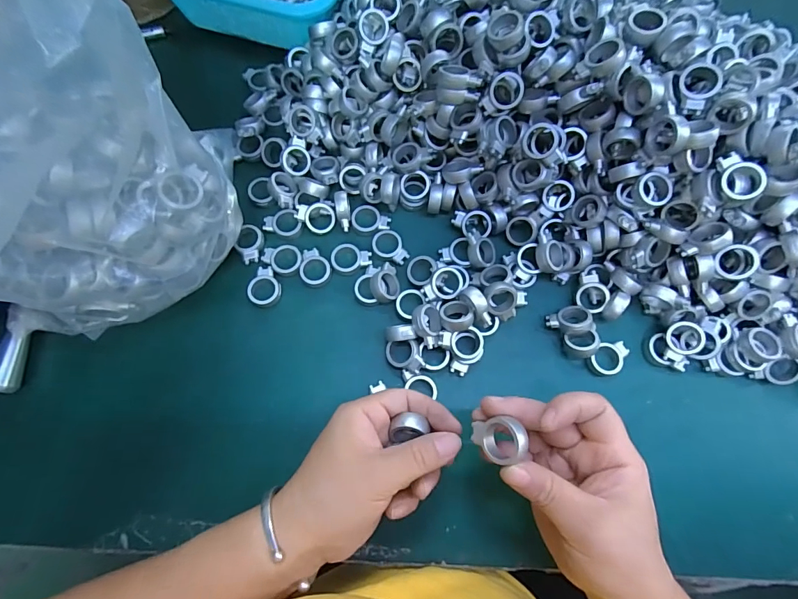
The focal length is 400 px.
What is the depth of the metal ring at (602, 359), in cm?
32.4
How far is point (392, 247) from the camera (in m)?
0.345
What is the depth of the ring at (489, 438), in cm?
23.2
